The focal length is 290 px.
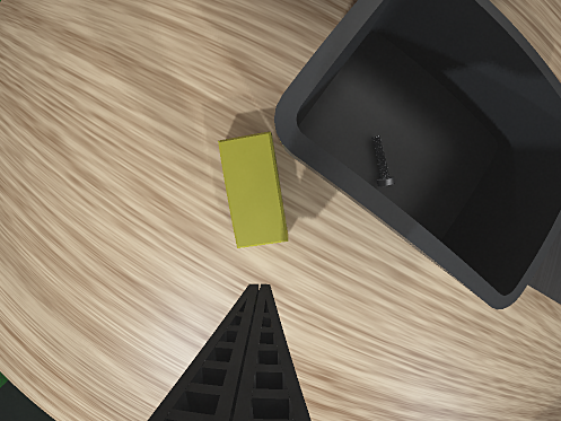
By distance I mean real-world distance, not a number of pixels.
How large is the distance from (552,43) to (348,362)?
28.1 centimetres

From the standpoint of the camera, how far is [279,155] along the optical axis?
15.0 centimetres

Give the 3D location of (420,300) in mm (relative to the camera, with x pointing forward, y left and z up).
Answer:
(162, -86, -57)

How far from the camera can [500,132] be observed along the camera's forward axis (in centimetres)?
13.0

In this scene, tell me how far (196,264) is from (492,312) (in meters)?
0.204

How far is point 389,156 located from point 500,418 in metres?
0.299

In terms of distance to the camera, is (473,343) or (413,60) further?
(473,343)

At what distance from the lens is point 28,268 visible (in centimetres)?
16.9

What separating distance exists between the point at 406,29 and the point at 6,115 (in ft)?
0.912

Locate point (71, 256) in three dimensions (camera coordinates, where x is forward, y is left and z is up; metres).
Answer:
(0.165, 0.143, -0.033)

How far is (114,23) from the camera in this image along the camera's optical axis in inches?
5.40

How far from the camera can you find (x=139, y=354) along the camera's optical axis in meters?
0.176

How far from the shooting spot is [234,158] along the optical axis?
0.136 metres

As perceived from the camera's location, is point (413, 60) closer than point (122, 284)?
Yes

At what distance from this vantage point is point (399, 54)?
0.135 metres

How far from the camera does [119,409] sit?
0.190 metres
